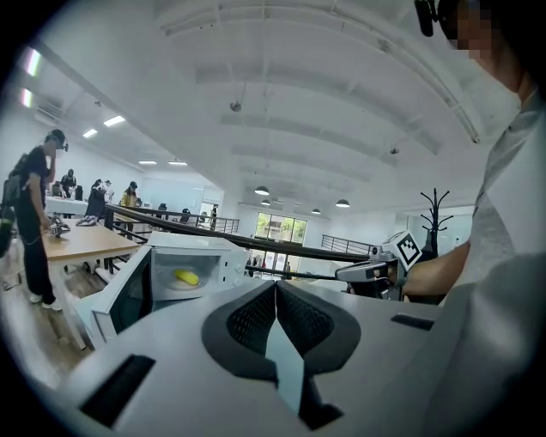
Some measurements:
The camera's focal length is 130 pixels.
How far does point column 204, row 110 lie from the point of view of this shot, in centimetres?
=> Around 208.1 cm.
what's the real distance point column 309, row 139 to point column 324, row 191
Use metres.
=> Roughly 3.198 m in a straight line.
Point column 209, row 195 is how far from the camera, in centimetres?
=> About 533.3 cm from the camera.
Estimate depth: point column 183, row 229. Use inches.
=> Somewhere near 36.0 in.
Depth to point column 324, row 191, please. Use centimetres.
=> Approximately 583.9 cm.
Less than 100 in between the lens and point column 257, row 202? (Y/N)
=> N
